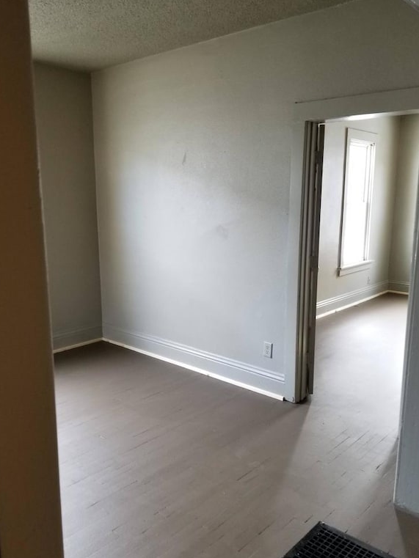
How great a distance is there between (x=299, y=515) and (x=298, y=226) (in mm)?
1791

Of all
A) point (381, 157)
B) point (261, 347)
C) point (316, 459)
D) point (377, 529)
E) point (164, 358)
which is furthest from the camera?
point (381, 157)

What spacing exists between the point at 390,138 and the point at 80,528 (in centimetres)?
635

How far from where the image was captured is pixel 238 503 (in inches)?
90.4

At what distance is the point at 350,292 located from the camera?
633cm

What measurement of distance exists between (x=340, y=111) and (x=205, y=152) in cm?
114

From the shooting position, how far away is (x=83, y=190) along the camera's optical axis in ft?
15.1

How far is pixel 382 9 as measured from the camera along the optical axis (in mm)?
2742

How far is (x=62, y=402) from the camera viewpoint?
342cm

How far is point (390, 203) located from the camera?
22.9 feet

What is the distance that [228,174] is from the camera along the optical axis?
3605 millimetres

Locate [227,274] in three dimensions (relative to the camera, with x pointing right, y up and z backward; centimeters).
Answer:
(14, 3, -374)

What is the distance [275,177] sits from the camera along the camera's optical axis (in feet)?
10.9

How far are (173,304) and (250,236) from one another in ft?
3.45

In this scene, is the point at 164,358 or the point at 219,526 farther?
the point at 164,358

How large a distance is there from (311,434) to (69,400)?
1.72 metres

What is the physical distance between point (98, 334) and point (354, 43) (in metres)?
3.47

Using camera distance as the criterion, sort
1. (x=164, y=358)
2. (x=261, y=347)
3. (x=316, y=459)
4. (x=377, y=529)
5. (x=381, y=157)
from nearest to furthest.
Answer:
1. (x=377, y=529)
2. (x=316, y=459)
3. (x=261, y=347)
4. (x=164, y=358)
5. (x=381, y=157)

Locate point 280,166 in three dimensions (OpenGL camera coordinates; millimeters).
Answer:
(486, 766, -3290)

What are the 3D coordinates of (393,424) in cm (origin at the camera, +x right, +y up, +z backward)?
(120, -95, -312)

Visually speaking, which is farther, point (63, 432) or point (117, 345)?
point (117, 345)

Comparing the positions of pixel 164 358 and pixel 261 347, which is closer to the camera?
pixel 261 347

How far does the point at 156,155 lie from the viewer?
4078 mm
